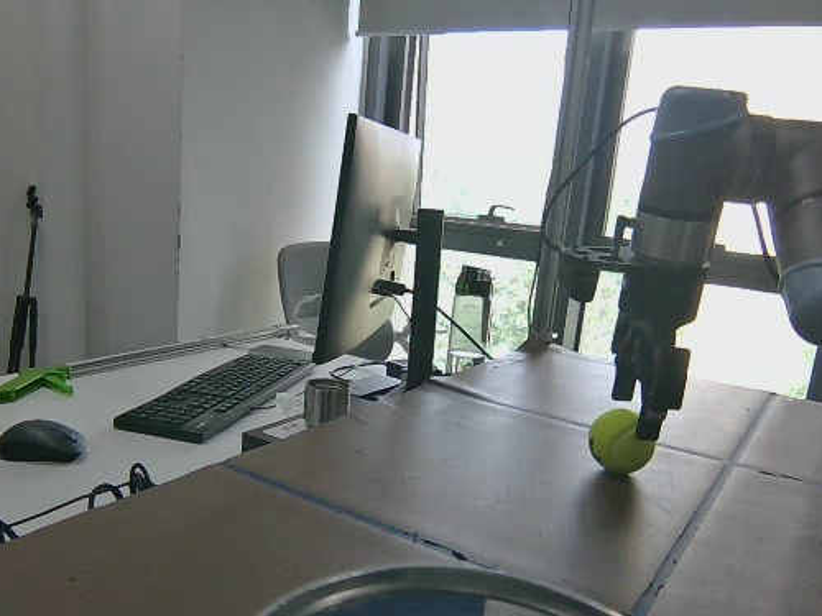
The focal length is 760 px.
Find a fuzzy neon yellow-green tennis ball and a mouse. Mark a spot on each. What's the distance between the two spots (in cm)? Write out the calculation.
Fuzzy neon yellow-green tennis ball: pixel (617, 447), depth ≈ 77.4 cm
Mouse: pixel (28, 441), depth ≈ 95.8 cm
Offset in the image plane ≈ 68.1 cm
Depth offset = 95.8 - 77.4 = 18.4 cm
Total distance = √(offset in the image plane² + depth offset²) = √(68.1² + 18.4²) = 70.5 cm
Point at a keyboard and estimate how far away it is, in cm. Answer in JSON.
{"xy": [207, 403], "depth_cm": 117.4}
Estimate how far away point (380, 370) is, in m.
1.47
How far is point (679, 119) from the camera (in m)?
0.66
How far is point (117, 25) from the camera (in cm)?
220.9
